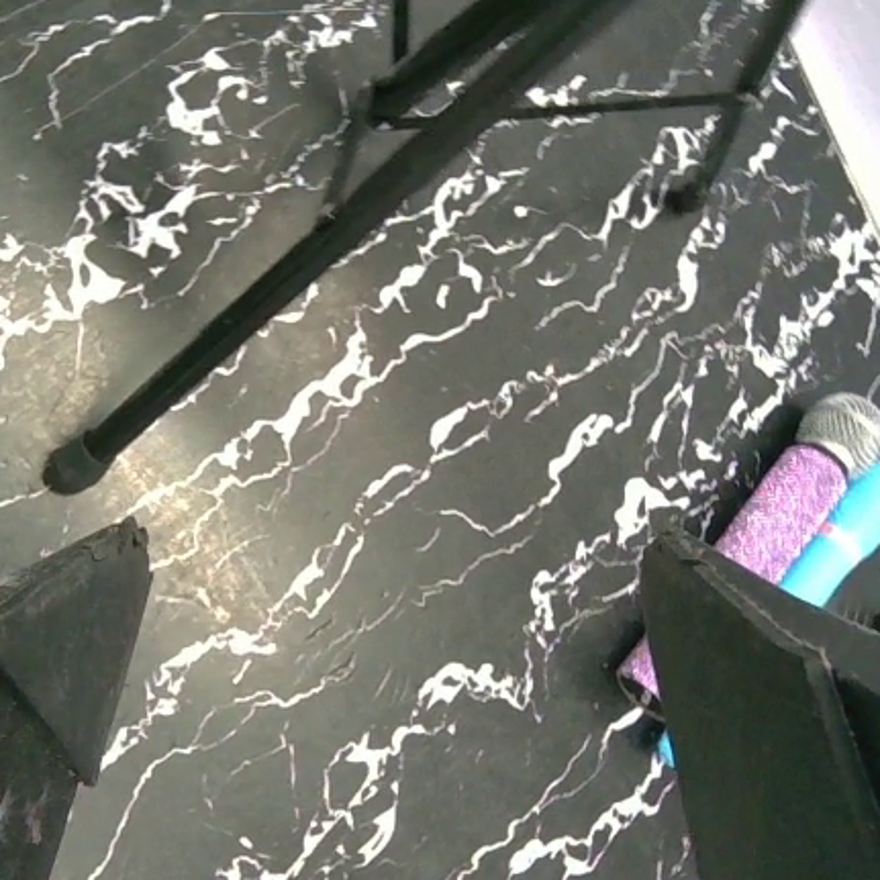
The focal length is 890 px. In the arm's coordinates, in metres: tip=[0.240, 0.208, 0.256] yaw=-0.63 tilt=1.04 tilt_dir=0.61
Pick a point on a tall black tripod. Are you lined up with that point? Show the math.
Tall black tripod: at (574, 1)
Going straight down, the gripper lands at: (126, 527)
Offset right in the image ~ 0.068 m
Offset up in the image ~ 0.132 m
Image right, in the arm's axes = (cos(yaw), sin(yaw)) = (cos(-0.63), sin(-0.63)) = (0.808, -0.589)
Image up, in the arm's axes = (-sin(yaw), cos(yaw)) = (0.589, 0.808)
Move = offset right * image right + offset up * image up = 0.068 * (0.808, -0.589) + 0.132 * (0.589, 0.808) = (0.133, 0.067) m
Target = tip + move = (0.240, 0.208) + (0.133, 0.067) = (0.373, 0.275) m
Distance to move = sqrt(0.133**2 + 0.067**2) = 0.149 m
Lined up (within 0.02 m)? 0.149 >= 0.02, so no
